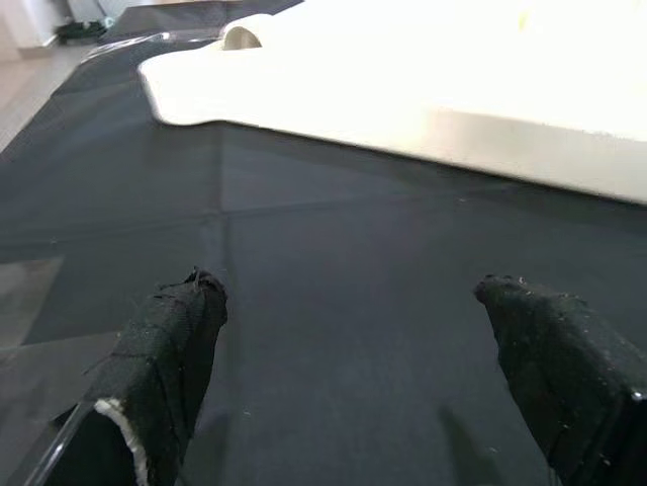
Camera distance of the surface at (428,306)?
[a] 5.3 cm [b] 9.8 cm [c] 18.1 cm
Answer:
[c]
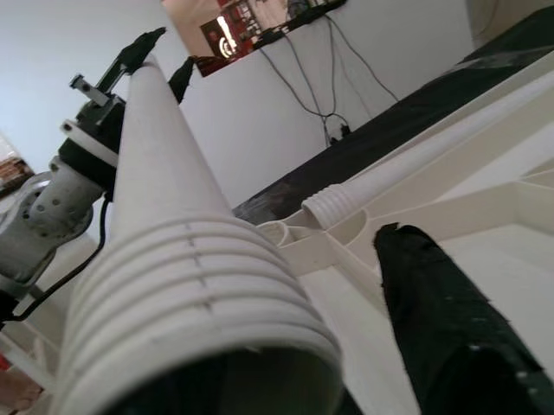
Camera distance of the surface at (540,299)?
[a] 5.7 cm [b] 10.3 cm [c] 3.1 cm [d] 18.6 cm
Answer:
[d]
